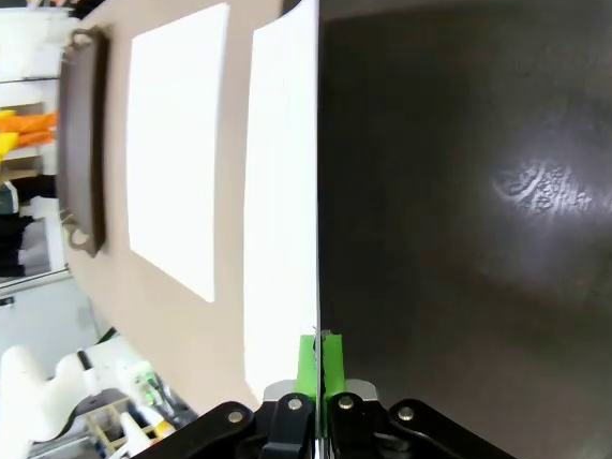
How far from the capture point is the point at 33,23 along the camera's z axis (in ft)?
9.236

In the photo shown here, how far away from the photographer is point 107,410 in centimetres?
310.6

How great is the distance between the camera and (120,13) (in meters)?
0.478

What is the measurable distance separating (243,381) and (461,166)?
0.305 metres

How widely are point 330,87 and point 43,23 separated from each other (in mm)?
4305

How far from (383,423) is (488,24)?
190 millimetres

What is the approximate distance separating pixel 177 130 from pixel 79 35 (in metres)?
0.438

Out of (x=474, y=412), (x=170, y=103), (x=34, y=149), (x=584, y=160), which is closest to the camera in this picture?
(x=584, y=160)

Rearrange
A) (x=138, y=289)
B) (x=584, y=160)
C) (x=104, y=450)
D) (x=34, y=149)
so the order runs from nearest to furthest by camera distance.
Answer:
(x=584, y=160) → (x=138, y=289) → (x=104, y=450) → (x=34, y=149)

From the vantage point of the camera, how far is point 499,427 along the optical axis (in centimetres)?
19.1

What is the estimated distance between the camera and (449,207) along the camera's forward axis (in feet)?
0.660

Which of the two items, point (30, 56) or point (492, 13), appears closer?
point (492, 13)

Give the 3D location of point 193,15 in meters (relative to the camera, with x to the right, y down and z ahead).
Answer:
(-0.117, -0.221, 0.346)

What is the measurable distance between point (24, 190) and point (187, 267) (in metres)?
3.465

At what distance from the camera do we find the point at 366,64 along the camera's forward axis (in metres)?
0.221

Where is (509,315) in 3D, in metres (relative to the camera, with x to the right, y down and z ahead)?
(0.109, 0.046, 0.184)

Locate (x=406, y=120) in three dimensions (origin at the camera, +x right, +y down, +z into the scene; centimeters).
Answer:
(5.7, -6.2, 21.0)

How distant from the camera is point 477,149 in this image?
0.185m

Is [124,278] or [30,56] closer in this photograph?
[124,278]

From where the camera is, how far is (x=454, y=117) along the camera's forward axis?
0.191 metres

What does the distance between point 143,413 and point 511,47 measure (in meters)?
1.349

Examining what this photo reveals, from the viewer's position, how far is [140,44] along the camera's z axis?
433 mm

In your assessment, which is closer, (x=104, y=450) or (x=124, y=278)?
(x=124, y=278)
